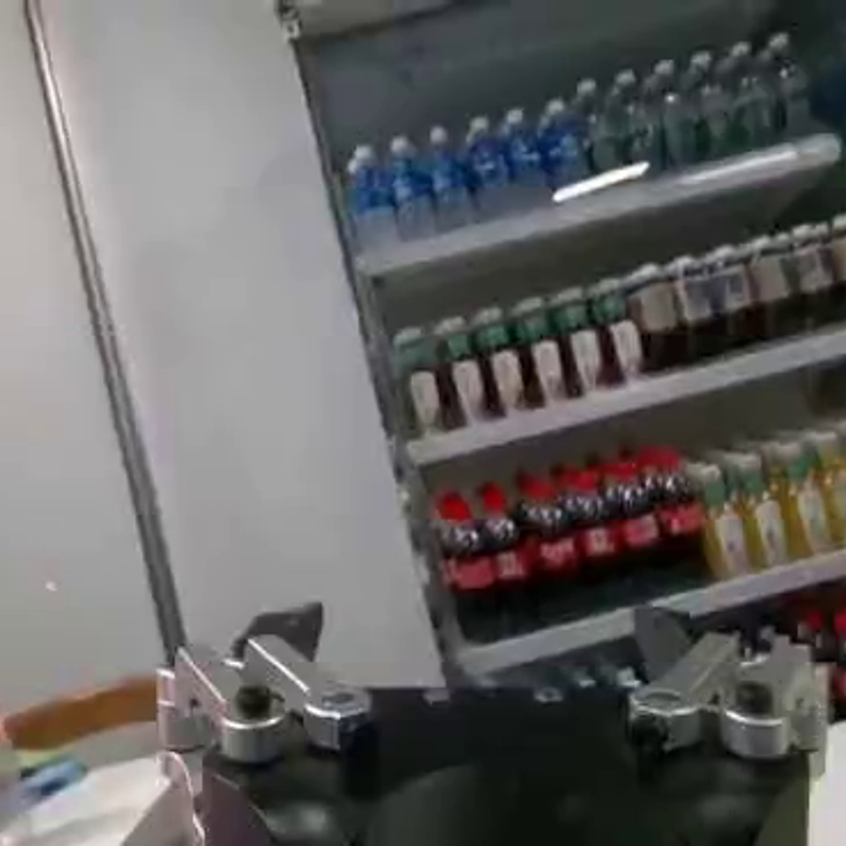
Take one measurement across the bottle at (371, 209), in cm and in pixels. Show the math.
Real size ≈ 18.1 cm
Endpoints: (361, 146), (378, 248)
Size in pixels = √((378 - 361)² + (248 - 146)²) = 103 px
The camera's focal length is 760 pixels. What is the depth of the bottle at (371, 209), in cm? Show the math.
Distance = focal length · real size / size in pixels = 760 · 18.1 / 103 = 133.6 cm
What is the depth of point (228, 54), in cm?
189.5
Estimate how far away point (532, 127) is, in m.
1.350
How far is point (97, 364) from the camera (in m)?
1.848
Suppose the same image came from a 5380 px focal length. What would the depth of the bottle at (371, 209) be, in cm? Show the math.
Distance = focal length · real size / size in pixels = 5380 · 18.1 / 103 = 945.4 cm
